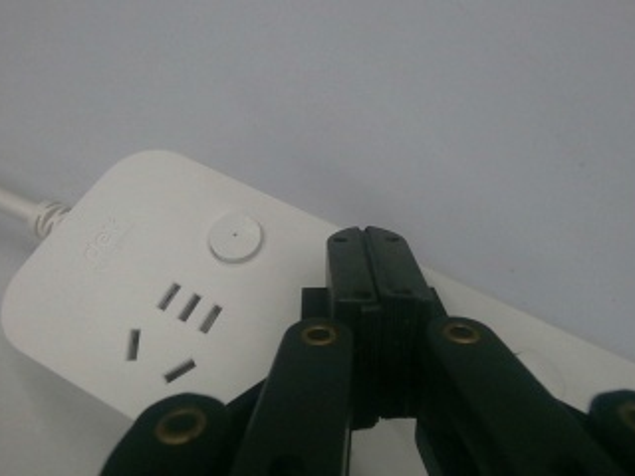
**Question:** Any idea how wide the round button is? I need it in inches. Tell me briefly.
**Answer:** Best guess: 0.5 inches.

